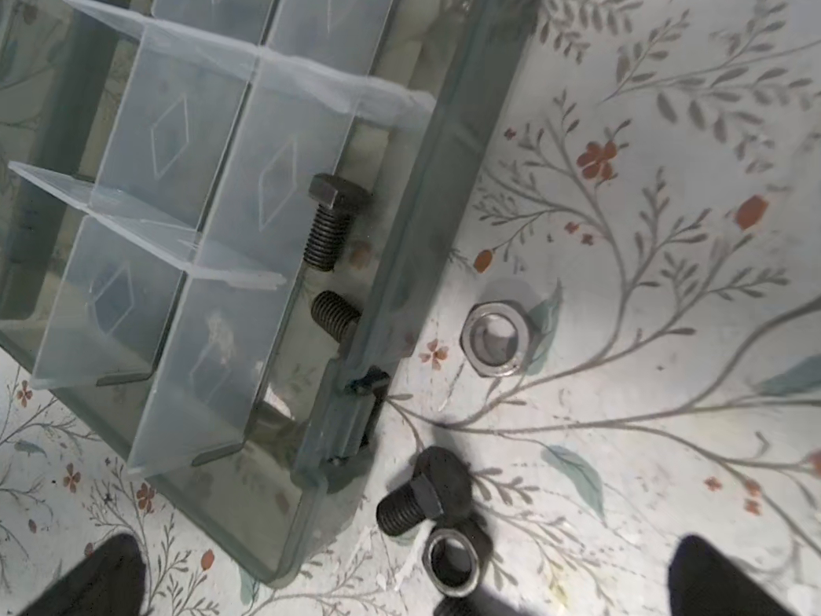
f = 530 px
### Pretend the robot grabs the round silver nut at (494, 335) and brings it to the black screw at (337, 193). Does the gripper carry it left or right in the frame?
left

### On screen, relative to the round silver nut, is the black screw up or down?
up

